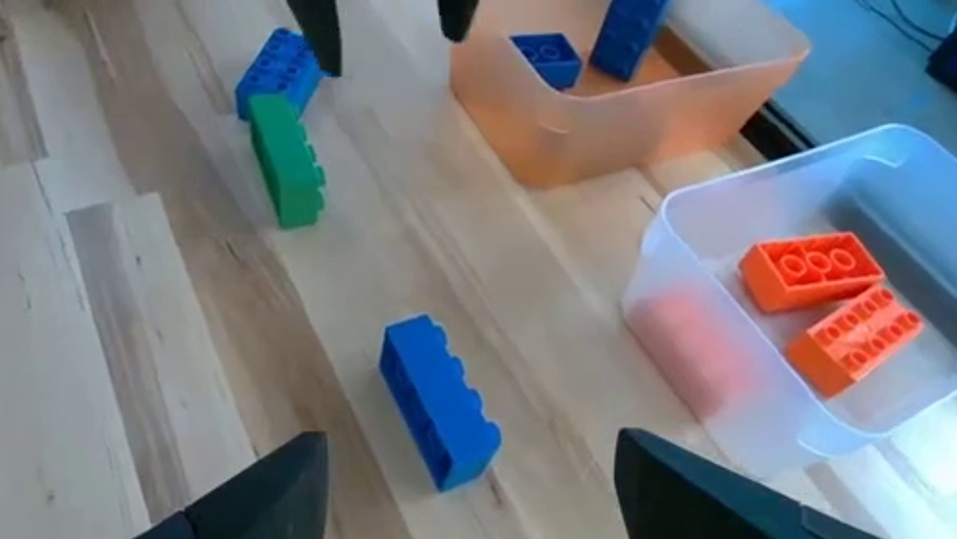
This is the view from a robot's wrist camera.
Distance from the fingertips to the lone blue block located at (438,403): thirteen centimetres.
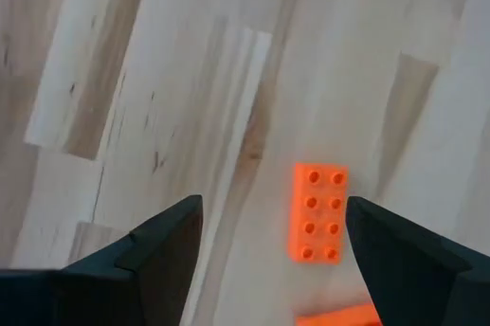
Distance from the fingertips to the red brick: ten centimetres.
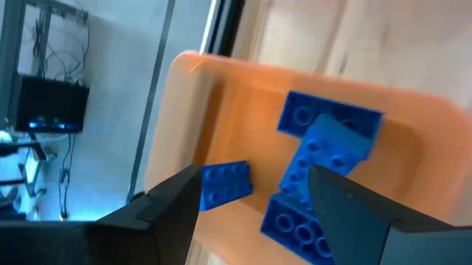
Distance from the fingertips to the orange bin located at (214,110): fourteen centimetres.
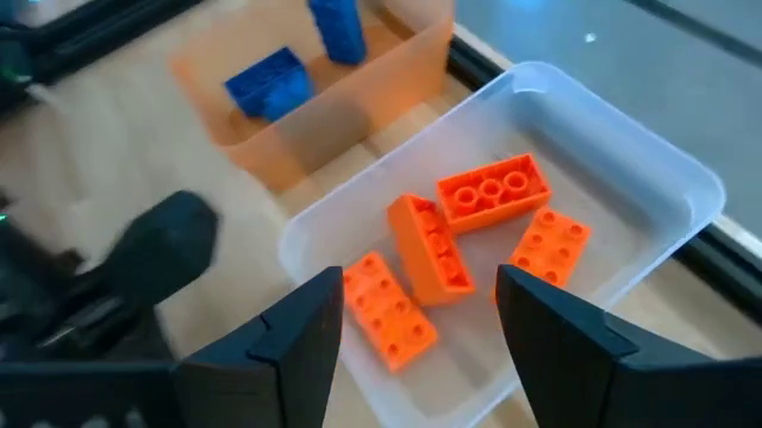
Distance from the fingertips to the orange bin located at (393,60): nineteen centimetres.
